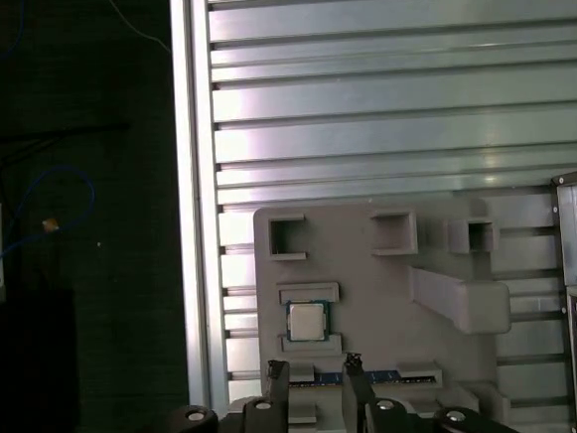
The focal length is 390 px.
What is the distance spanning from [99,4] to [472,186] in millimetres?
1394

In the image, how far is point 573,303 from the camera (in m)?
0.343

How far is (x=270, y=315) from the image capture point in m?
0.364

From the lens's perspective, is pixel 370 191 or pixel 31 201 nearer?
pixel 370 191

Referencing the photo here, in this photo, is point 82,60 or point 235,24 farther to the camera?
point 82,60

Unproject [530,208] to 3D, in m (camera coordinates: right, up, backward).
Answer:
(0.230, 0.008, -0.366)

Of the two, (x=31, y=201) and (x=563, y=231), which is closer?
(x=563, y=231)

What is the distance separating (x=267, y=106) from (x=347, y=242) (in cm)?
15.1

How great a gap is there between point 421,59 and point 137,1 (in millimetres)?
1236

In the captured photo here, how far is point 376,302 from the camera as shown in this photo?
1.183ft

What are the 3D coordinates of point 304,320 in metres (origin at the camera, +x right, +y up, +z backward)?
(0.014, -0.093, -0.349)

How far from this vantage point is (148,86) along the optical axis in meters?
1.272

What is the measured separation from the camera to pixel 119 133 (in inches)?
50.04

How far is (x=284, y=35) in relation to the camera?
385mm

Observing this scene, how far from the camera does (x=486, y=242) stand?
1.101ft

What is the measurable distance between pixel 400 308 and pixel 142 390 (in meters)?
1.123

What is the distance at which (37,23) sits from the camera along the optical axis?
1.307 meters

